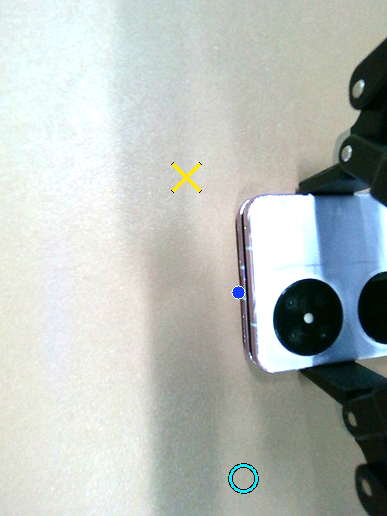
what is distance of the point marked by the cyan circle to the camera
about 13.6 cm

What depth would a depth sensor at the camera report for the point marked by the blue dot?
about 13.8 cm

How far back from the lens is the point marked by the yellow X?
about 13.5 cm

